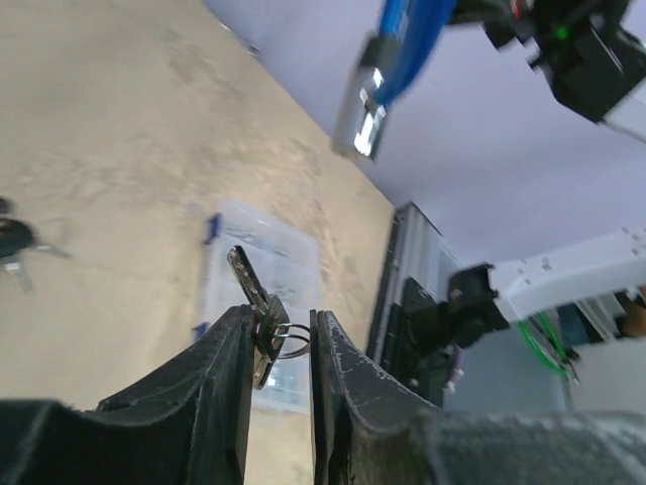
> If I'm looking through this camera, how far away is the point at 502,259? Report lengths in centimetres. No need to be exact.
89
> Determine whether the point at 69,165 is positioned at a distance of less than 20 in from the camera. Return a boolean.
true
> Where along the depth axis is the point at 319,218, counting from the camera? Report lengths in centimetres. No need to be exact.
63
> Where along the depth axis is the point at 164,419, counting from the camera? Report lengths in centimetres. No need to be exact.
6
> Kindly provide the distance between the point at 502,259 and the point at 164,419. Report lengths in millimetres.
922
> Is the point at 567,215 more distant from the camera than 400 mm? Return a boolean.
true
